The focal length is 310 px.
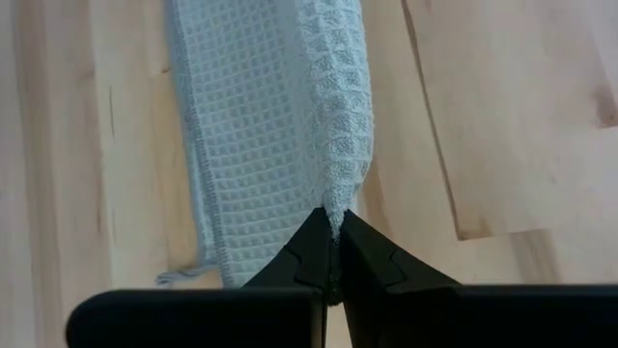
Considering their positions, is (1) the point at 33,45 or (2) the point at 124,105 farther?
(1) the point at 33,45

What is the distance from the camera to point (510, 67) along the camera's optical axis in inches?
6.61

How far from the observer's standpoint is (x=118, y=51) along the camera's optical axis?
0.751ft

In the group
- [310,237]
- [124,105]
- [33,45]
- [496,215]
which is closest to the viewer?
[310,237]

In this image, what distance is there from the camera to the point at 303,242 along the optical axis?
7.8cm

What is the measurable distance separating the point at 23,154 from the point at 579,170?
0.365 m

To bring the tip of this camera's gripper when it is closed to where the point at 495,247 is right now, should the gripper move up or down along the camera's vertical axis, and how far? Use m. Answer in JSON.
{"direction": "down", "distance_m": 0.020}

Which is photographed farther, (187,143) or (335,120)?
(187,143)

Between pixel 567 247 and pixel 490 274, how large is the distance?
0.038m

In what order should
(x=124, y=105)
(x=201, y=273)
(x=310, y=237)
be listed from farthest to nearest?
(x=124, y=105) → (x=201, y=273) → (x=310, y=237)

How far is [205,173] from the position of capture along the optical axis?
0.189 m

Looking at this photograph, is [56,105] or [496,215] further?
[56,105]

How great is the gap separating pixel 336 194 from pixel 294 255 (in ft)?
0.113

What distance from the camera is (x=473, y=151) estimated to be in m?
0.168

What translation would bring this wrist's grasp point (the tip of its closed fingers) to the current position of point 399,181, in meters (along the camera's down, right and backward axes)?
(-0.014, 0.041, -0.067)

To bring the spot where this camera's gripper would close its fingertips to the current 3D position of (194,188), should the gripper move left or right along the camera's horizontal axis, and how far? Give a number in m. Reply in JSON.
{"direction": "left", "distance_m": 0.081}

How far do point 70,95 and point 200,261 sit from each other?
0.540 feet

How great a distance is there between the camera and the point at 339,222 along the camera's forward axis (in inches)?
3.66

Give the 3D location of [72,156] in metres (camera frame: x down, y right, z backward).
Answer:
(-0.013, -0.171, -0.228)

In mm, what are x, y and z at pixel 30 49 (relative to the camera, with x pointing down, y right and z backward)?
(-99, -221, -249)

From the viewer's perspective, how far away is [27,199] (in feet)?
0.767

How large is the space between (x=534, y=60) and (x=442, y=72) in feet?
0.151

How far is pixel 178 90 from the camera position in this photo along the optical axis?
0.211m

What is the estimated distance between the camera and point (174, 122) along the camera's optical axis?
21.1cm

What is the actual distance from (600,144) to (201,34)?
0.233 m

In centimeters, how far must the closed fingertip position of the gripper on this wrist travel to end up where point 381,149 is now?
8.4

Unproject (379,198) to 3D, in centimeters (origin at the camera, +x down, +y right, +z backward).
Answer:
(1.4, 4.1, -17.7)
